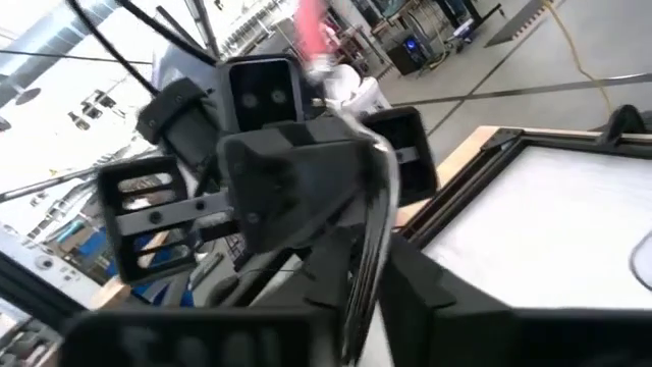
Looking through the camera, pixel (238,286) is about 961 millimetres away.
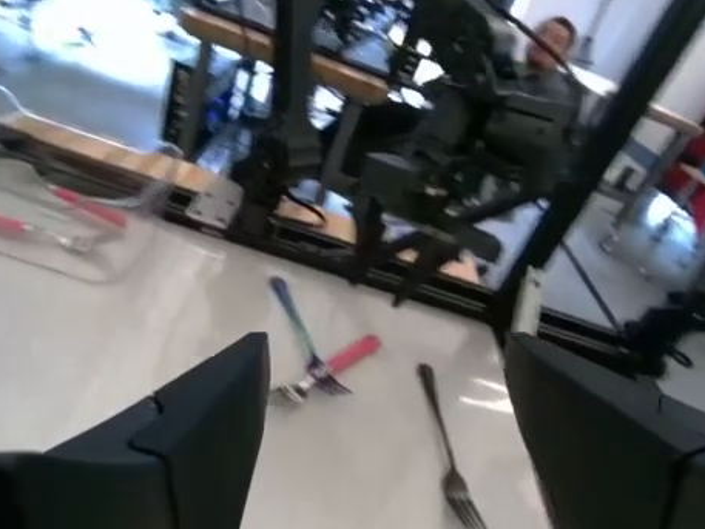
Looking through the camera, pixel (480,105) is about 439 millimetres away.
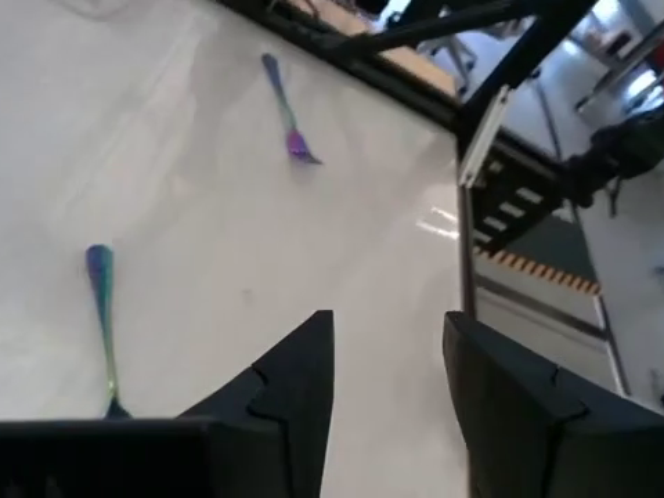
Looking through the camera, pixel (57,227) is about 359 millimetres away.
